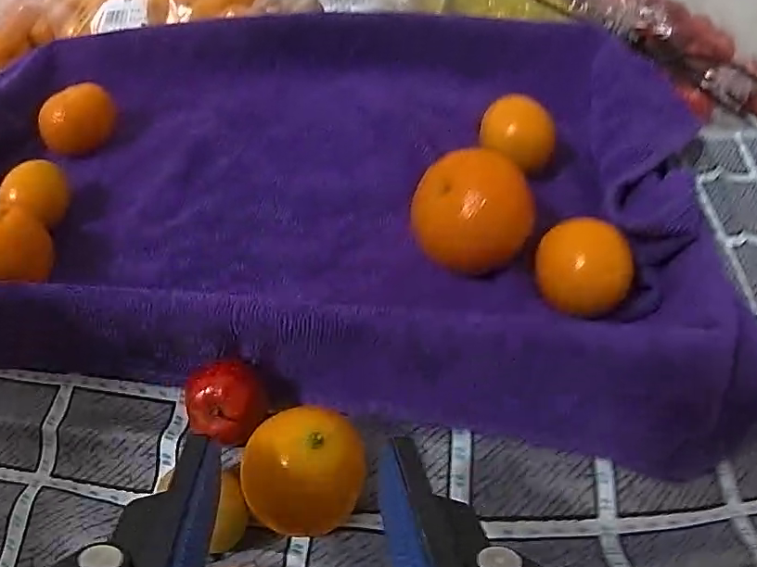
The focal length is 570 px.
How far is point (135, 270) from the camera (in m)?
0.213
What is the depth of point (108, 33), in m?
0.304
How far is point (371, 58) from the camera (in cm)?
27.9
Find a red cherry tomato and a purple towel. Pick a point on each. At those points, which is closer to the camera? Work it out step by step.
Red cherry tomato: pixel (224, 394), depth ≈ 15.4 cm
Purple towel: pixel (239, 218), depth ≈ 22.5 cm
Compare the depths: 15.4 < 22.5
Answer: red cherry tomato
